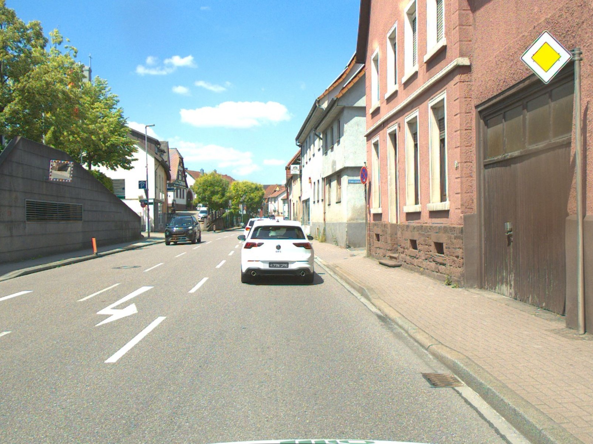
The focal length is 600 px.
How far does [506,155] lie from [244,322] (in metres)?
5.08

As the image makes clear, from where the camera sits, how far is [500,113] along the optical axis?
1035cm

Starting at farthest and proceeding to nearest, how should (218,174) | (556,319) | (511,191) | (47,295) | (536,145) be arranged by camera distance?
(218,174), (47,295), (511,191), (536,145), (556,319)

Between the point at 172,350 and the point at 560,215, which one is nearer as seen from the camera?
the point at 172,350

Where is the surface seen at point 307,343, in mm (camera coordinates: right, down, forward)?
(132, 1444, 7473)

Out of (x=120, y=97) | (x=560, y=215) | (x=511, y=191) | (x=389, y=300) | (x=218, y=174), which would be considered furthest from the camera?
(x=218, y=174)

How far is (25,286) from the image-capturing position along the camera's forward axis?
46.8 feet

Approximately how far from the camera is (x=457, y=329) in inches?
305

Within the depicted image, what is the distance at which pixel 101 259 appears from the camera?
78.5ft

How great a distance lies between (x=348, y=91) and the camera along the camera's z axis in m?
25.2

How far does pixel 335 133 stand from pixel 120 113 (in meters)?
19.4

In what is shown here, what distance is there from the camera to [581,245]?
22.4ft

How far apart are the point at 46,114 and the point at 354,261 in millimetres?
19032

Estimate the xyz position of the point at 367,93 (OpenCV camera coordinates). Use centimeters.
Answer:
(246, -422, 2055)

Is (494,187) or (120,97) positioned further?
(120,97)

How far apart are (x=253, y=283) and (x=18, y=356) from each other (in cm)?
745

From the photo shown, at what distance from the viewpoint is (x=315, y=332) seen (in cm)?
812

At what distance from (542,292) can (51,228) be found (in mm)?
20927

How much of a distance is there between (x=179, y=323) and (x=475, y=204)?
5.94 meters

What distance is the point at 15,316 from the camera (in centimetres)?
973

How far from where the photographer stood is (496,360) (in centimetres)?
591

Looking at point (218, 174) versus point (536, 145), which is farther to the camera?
point (218, 174)

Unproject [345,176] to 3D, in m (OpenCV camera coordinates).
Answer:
(2.14, -1.88, 25.85)
